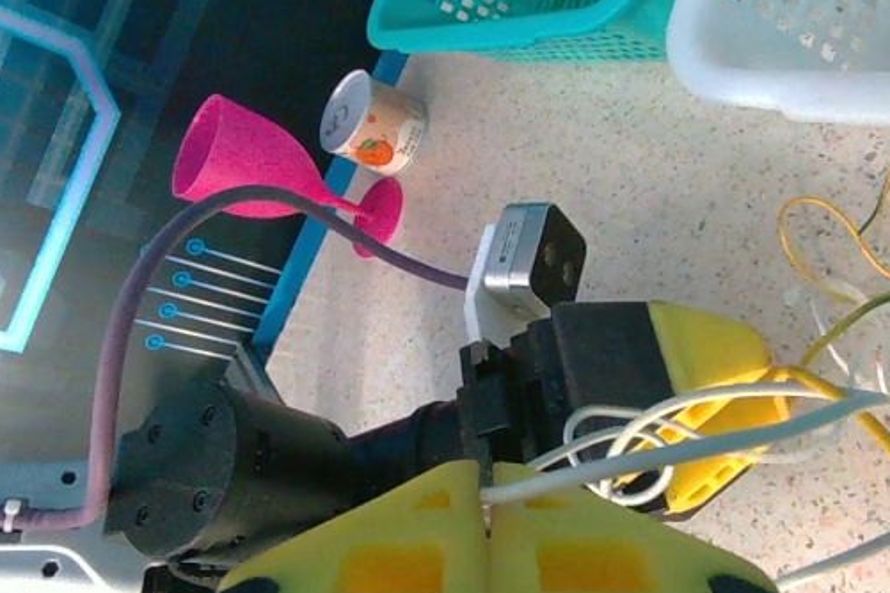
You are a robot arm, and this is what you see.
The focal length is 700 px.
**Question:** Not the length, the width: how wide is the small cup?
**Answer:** 89 mm

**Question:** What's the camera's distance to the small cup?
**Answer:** 567 mm

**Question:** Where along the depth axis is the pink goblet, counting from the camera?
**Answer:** 495 mm

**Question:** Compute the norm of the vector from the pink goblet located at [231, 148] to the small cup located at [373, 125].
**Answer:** 119 mm

